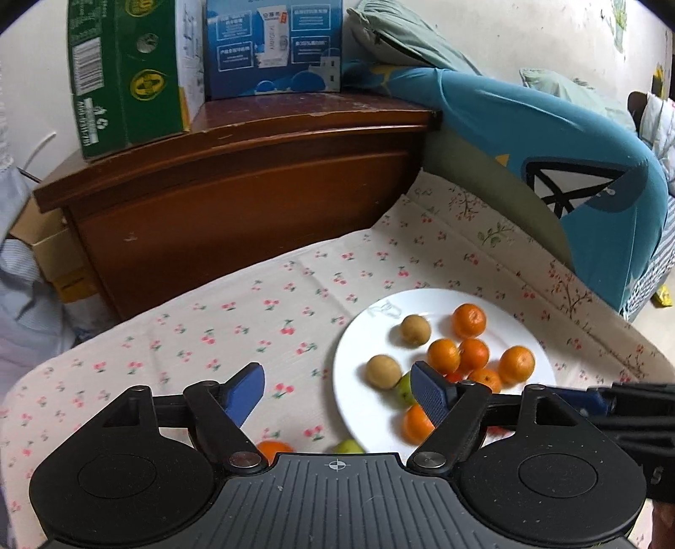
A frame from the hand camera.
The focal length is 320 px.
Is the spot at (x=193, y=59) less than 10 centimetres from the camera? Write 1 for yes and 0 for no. 0
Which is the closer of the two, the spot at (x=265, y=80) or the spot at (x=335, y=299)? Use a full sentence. Between the spot at (x=335, y=299) and the spot at (x=265, y=80), the nearer to the camera turns out to be the spot at (x=335, y=299).
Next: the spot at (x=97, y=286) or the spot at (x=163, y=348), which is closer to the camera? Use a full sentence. Out of the spot at (x=97, y=286) and the spot at (x=163, y=348), closest to the camera is the spot at (x=163, y=348).
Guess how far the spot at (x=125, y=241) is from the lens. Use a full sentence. The spot at (x=125, y=241) has a depth from the camera of 29.5 centimetres.
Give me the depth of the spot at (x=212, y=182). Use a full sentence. The depth of the spot at (x=212, y=182) is 30.6 centimetres.
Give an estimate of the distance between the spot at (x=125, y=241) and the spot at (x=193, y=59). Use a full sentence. Measured point to point, the spot at (x=125, y=241) and the spot at (x=193, y=59) are 24.8 centimetres apart.
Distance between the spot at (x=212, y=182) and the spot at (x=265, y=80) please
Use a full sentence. The 3D distance between the spot at (x=212, y=182) and the spot at (x=265, y=80) comes to 28.5 centimetres.
